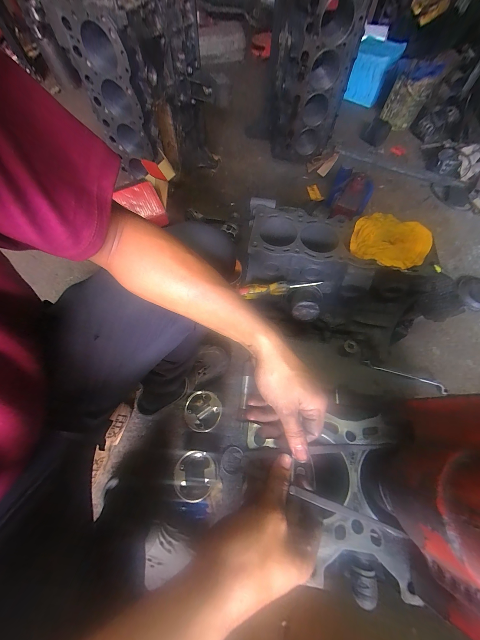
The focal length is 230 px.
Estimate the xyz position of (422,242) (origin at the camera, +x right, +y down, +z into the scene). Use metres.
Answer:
(0.402, -0.170, 0.514)

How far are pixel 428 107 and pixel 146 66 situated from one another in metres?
1.243

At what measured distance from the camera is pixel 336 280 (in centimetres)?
53.2

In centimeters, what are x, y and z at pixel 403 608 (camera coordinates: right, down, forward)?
(32.6, 57.4, 46.7)

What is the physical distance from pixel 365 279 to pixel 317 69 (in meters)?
0.886

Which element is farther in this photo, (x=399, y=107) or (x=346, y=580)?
(x=399, y=107)

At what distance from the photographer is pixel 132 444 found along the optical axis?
59.5cm

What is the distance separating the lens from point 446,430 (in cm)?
21.0

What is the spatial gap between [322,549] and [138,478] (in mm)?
449

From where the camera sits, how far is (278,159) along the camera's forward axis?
1.026 metres

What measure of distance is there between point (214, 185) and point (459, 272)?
0.998 meters

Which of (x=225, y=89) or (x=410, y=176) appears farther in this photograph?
(x=410, y=176)

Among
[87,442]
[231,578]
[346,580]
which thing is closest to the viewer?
[231,578]

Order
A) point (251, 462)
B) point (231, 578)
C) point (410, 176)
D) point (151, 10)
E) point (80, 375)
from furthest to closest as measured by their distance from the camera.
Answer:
point (410, 176)
point (151, 10)
point (80, 375)
point (251, 462)
point (231, 578)

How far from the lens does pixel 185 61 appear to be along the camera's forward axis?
77.1 cm

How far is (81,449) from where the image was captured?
0.350 meters

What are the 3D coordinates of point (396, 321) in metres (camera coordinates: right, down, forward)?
(0.407, 0.004, 0.611)

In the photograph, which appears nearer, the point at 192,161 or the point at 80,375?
the point at 80,375

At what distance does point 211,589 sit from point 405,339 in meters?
0.732

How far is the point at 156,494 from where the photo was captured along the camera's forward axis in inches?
20.77

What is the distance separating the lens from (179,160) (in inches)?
37.73

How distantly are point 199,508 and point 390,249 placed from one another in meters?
0.701

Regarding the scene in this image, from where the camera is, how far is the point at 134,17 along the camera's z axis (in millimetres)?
603
